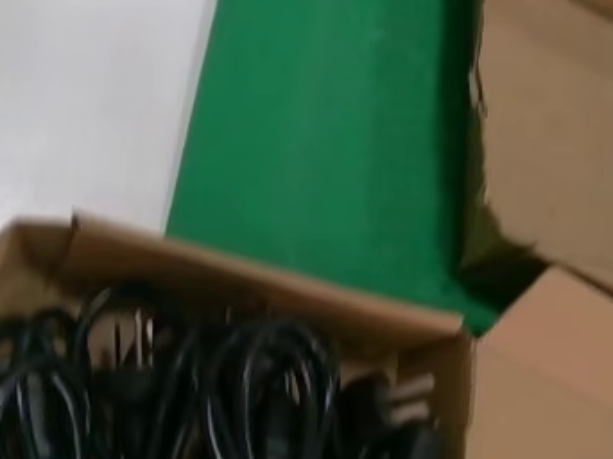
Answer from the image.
Is it the spot at x=590, y=291 or the spot at x=538, y=77 that's closer to the camera? Use a full sentence. Out of the spot at x=590, y=291 and the spot at x=538, y=77, closest to the camera is the spot at x=590, y=291.
Along the viewing direction, how far away is the spot at x=334, y=52 (centimeters)? Use a full sentence. From the lens, the spot at x=334, y=52 is about 41.9 cm away.
Please compute the straight-line distance between the spot at x=242, y=327 and the spot at x=61, y=173. (in centimeters) Use a full sentence. The 3D distance between the spot at x=242, y=327 and the spot at x=61, y=173 comes to 12.0 cm.
Distance from camera: which is greater, the spot at x=79, y=305 or the spot at x=601, y=275? Use a full sentence. Comparing the spot at x=601, y=275 and the spot at x=79, y=305, the more distant object is the spot at x=601, y=275.
